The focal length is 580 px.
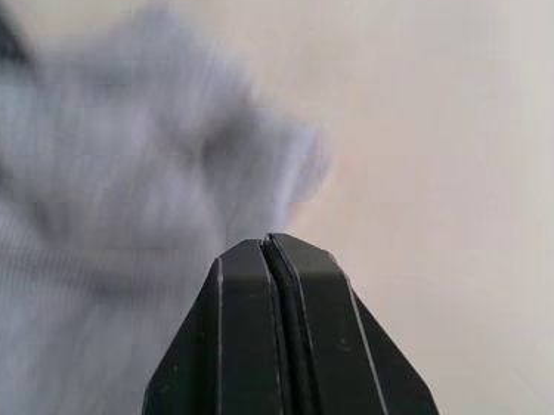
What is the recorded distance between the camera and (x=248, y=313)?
6.7cm

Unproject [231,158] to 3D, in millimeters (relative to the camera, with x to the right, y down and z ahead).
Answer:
(-10, -11, 125)

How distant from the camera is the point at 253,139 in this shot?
12.7cm

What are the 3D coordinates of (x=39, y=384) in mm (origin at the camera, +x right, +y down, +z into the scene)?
(-48, 35, 110)

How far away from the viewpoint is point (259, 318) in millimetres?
67

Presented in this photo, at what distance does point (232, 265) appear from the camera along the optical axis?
7.7 centimetres

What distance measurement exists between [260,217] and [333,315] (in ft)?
0.173

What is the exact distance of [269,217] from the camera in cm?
11.9

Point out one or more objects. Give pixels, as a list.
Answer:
- socks (92, 241)

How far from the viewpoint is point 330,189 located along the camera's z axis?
0.135m

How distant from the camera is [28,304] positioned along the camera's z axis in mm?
119

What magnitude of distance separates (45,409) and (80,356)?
0.47 inches

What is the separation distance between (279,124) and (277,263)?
55mm

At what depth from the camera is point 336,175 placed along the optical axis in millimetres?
137
